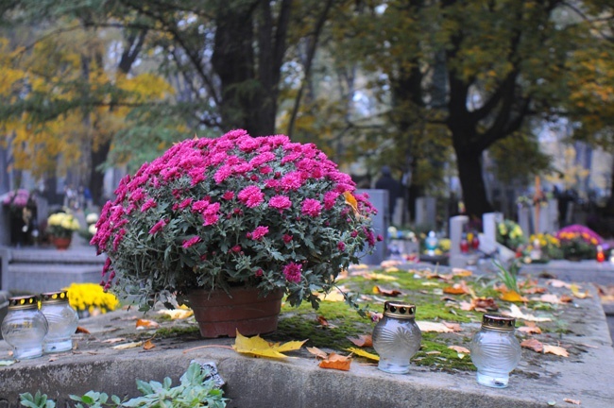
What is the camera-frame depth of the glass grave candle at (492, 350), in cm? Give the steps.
Opposite edges: (495, 314), (495, 388)
Physical size across the view ≈ 33.1 cm
Apparent size = 388 - 314 = 74 px
Focal length ≈ 640 px
Depth = focal length * physical size / apparent size = 640 * 33.1 / 74 = 286.3 cm
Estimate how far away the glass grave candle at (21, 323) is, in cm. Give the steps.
Opposite edges: (23, 295), (23, 359)
Physical size across the view ≈ 35.0 cm
Apparent size = 359 - 295 = 64 px
Depth = focal length * physical size / apparent size = 640 * 35.0 / 64 = 350.0 cm
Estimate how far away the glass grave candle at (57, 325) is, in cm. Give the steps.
Opposite edges: (57, 291), (63, 351)
Physical size across the view ≈ 35.8 cm
Apparent size = sqrt((63 - 57)^2 + (351 - 291)^2) = 60 px
Depth = focal length * physical size / apparent size = 640 * 35.8 / 60 = 381.9 cm
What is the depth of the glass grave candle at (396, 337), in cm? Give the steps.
Opposite edges: (396, 301), (396, 373)
Physical size across the view ≈ 33.9 cm
Apparent size = 373 - 301 = 72 px
Depth = focal length * physical size / apparent size = 640 * 33.9 / 72 = 301.3 cm
